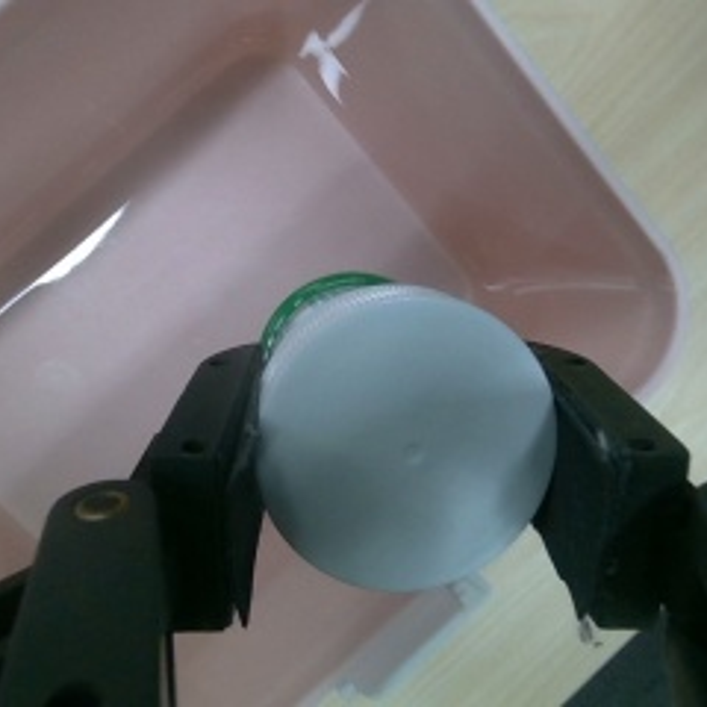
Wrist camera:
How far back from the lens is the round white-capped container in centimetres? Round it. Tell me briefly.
Roughly 9 centimeters.
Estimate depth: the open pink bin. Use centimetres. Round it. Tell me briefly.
The open pink bin sits about 25 centimeters away.
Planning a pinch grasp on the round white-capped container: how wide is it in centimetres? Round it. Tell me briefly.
Maybe 4 centimeters.
